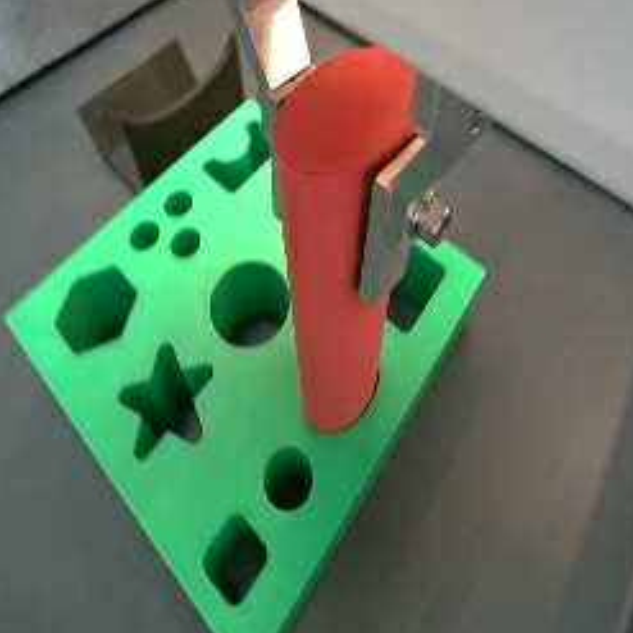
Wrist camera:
Input: If I'm looking through this camera, how far away is pixel (x=590, y=462)? I need it in mm. Tell me briefly.
Output: Maybe 269 mm.
Input: Which lies at the greater depth: pixel (x=142, y=326) or pixel (x=401, y=160)? Tell me briefly.
Output: The more distant is pixel (x=142, y=326).
Input: Of the two, pixel (x=334, y=321) and pixel (x=567, y=531), which one is farther back? Tell me briefly.
Output: I think pixel (x=567, y=531).
Input: What depth does the camera see pixel (x=265, y=313) at? I need it in mm. Tell me briefly.
Output: It's 315 mm away.
Input: Is pixel (x=457, y=262) more distant from the camera than 190 mm?
Output: Yes
Input: Pixel (x=401, y=160) to pixel (x=567, y=531), how far? I need it in mm. Tell me briefly.
Output: Around 232 mm.
